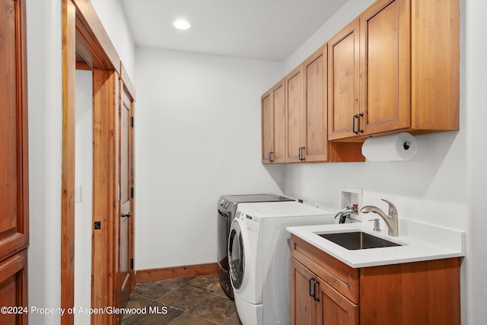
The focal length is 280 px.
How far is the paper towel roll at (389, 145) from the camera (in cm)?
153.1
